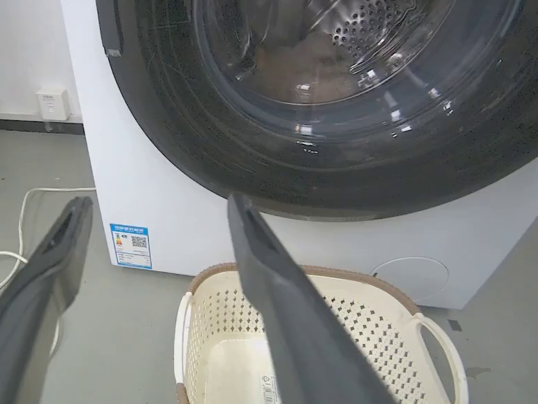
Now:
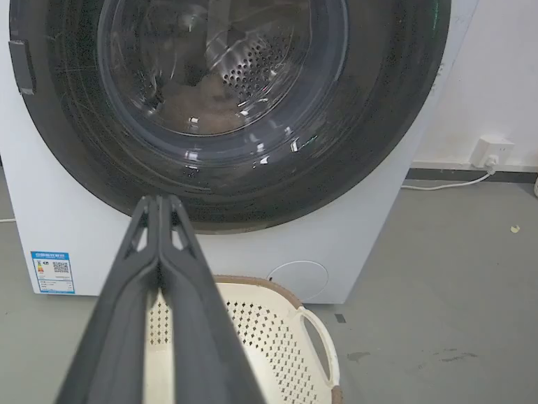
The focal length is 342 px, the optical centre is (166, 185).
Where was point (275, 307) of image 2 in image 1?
[383, 308]
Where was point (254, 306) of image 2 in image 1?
[355, 304]
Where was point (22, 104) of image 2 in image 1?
[108, 67]
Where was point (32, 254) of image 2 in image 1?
[111, 227]
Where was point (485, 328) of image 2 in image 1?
out of view
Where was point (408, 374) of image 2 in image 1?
[537, 400]
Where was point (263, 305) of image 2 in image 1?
[367, 304]
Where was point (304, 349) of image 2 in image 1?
[418, 362]
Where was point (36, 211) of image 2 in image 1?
[117, 183]
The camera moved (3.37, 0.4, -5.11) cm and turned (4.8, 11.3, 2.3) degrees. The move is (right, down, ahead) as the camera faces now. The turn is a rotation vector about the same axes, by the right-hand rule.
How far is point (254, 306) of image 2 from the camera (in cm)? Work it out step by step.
Same point in image 1: (355, 304)
Lens distortion: small
Corrected for the turn = (355, 304) rotated by (-4.8, -11.3, -2.3) degrees = (284, 319)
Parallax in x = 284 − 254 = 30 px
Pixels from centre = 284 − 166 = 118 px
Depth = (focal length × move right − pixels from centre × move ahead) / parallax = (342 × 3.37 − 118 × (-5.11)) / 30 = (1152.54 − (-602.98)) / 30 = 1755.52 / 30 = 58.5 cm
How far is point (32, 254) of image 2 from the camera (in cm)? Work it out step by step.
Same point in image 1: (111, 227)
Lens distortion: small
Corrected for the turn = (111, 227) rotated by (-4.8, -11.3, -2.3) degrees = (40, 263)
Parallax in y = 263 − 254 = 9 px, too small to triangulate
Depth by eye ≈ 61.4 cm
